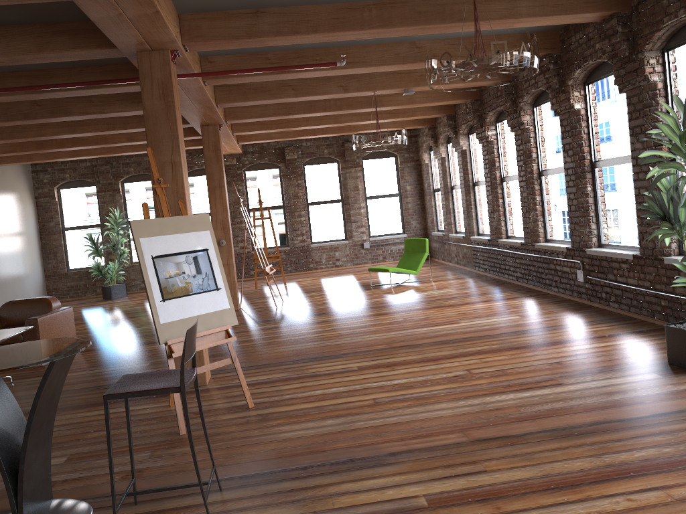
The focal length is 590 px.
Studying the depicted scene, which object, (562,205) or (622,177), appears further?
(562,205)

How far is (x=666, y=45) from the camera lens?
5672 millimetres

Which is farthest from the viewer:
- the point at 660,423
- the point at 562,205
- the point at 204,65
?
the point at 562,205

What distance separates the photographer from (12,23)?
17.0ft

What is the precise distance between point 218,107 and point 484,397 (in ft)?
18.9

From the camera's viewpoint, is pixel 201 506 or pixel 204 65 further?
pixel 204 65

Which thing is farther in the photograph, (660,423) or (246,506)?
(660,423)

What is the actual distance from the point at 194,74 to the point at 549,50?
4.25 metres

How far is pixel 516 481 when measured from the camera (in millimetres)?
3043

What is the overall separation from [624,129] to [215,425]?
5.26 m

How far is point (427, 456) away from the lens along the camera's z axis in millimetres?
3448

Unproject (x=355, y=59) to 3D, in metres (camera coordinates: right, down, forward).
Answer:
(0.15, -2.01, 7.01)

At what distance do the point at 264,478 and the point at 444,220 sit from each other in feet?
34.4

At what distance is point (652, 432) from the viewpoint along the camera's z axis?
3454 millimetres

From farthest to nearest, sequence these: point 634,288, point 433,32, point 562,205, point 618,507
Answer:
point 562,205 > point 634,288 > point 433,32 > point 618,507

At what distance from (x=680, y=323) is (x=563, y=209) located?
355cm

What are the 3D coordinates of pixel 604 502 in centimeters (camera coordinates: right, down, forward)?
(122, 127, 276)

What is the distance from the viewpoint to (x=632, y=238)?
21.6 ft

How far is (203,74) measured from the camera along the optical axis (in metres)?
6.19

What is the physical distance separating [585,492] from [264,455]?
187cm

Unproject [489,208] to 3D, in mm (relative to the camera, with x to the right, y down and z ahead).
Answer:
(2582, -373, 10469)

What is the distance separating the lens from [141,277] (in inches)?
565

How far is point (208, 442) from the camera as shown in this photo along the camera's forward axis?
327 cm
